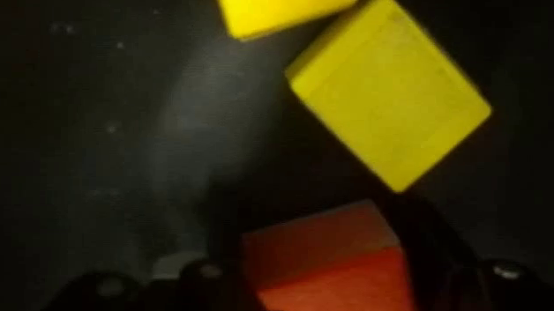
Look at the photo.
how far is the point at 350,279 from the point at 363,55 in real life
[inches] A rough figure will do.
2 in
Give the depth of the red block @ 342,307 relative to the camera. [inches] A rough figure will do.
6 in
Camera distance of the point at 363,55 in inches? A rough figure will do.
5 in
Estimate how far from the lens the point at 141,122 is. [inches] A rough figure will do.
6 in
